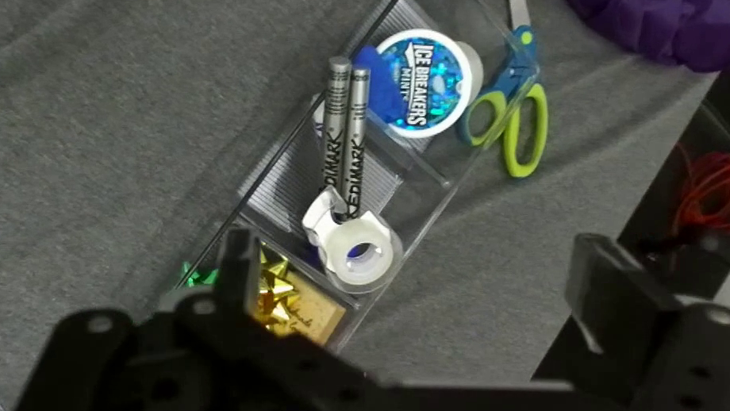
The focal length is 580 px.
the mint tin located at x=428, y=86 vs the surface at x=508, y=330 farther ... the surface at x=508, y=330
